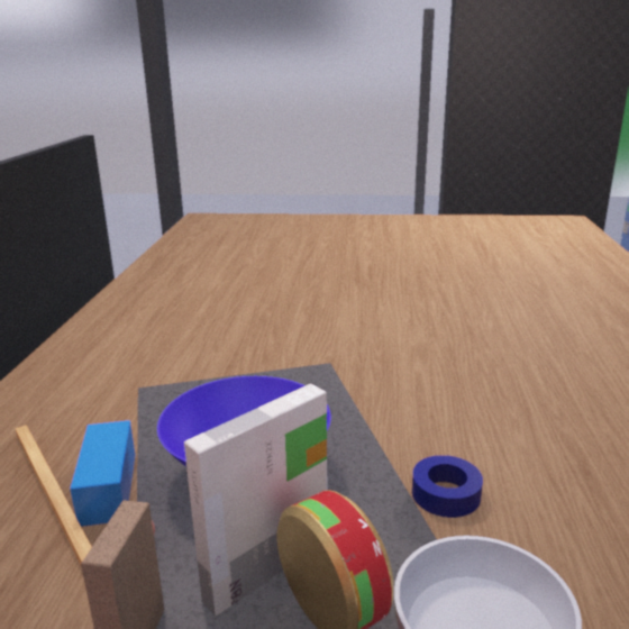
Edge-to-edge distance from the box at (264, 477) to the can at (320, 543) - 0.6 centimeters
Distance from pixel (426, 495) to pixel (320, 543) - 15.9 centimeters
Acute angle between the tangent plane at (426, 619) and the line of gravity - 90 deg
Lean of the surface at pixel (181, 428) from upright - 37 deg
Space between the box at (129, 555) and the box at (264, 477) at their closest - 2.5 centimeters
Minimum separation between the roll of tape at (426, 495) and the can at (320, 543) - 10.2 centimeters
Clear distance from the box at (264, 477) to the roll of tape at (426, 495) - 8.4 centimeters
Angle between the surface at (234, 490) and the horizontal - 90 deg
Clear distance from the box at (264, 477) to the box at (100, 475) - 10.9 centimeters
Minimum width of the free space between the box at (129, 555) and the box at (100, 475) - 9.0 centimeters
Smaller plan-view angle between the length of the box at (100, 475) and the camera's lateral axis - 80 deg
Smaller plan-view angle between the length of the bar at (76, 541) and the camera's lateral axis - 55 deg
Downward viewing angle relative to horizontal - 23 deg
